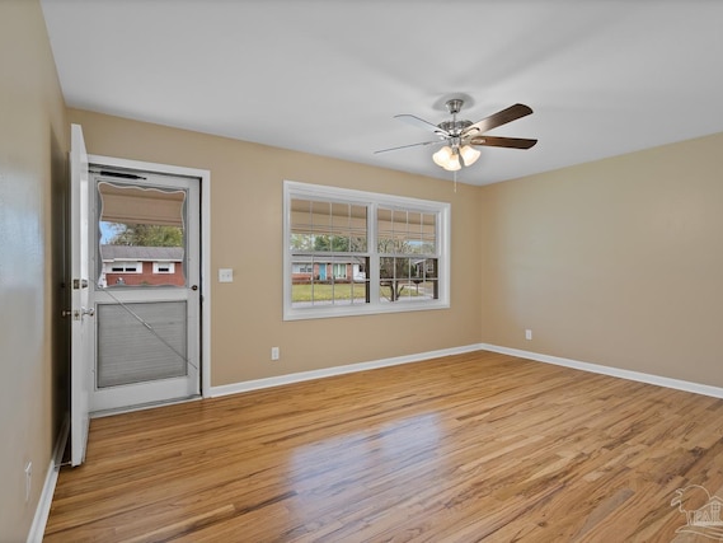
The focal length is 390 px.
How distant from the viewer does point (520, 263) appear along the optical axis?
5367mm

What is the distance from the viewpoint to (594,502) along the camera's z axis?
2.02 metres

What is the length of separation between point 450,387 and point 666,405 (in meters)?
1.86

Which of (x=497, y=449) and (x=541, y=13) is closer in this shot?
(x=541, y=13)

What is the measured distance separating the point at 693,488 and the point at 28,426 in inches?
130

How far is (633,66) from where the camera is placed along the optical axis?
8.10 ft

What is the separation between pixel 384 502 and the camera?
6.58 feet

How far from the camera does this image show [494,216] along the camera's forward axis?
5.69 metres

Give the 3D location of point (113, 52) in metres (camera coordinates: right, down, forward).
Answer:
(-1.48, -1.30, 2.32)

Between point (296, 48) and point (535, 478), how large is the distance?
2.85 m

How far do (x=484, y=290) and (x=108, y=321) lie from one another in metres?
4.71

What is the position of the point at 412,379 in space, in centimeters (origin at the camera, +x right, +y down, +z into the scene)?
(55, 117, 423)

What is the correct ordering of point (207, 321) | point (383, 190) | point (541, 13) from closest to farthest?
point (541, 13) → point (207, 321) → point (383, 190)

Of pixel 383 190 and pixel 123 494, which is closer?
pixel 123 494

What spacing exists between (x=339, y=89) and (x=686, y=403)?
157 inches

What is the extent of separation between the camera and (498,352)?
5.58 m

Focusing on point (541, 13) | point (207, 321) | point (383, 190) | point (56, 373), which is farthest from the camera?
point (383, 190)

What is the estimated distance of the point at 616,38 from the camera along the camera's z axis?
85.8 inches

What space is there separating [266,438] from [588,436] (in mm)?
2305

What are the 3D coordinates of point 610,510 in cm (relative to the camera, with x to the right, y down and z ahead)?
(124, 119, 196)

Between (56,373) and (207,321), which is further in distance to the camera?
(207,321)

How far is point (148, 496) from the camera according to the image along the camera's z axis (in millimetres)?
2060

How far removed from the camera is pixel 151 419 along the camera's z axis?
10.2ft
